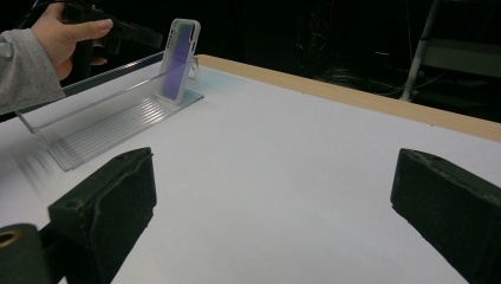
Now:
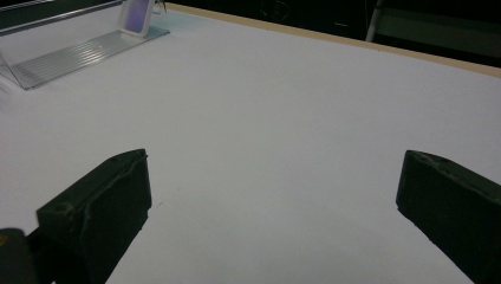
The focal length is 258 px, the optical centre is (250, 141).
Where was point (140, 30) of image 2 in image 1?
[175, 97]
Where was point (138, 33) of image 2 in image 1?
[174, 101]
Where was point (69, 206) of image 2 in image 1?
on the gripper
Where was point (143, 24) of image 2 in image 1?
[178, 90]
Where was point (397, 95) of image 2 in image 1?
hidden
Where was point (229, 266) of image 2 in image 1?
out of view
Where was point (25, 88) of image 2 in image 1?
[65, 169]
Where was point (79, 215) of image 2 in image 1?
on the gripper
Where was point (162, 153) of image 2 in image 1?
[186, 273]
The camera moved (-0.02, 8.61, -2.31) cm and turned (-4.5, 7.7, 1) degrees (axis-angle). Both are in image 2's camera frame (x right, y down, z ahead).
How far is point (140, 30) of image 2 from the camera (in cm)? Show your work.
Same point in image 1: (175, 97)
Lens distortion: small
With the camera's turn undone = (175, 97) rotated by (4.5, -7.7, -1) degrees = (133, 75)
Shift in y = 75 − 30 = 45 px
Pixels from centre = 75 − 141 = -66 px
Depth = (focal length × move down − pixels from centre × move ahead) / shift = (258 × 8.61 − (-66) × (-2.31)) / 45 = (2221.38 − 152.46) / 45 = 2068.92 / 45 = 46.0 cm
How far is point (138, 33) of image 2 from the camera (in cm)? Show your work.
Same point in image 1: (174, 101)
Lens distortion: small
With the camera's turn undone = (174, 101) rotated by (4.5, -7.7, -1) degrees = (132, 79)
Shift in y = 79 − 33 = 46 px
Pixels from centre = 79 − 141 = -62 px
Depth = (focal length × move down − pixels from centre × move ahead) / shift = (258 × 8.61 − (-62) × (-2.31)) / 46 = (2221.38 − 143.22) / 46 = 2078.16 / 46 = 45.2 cm
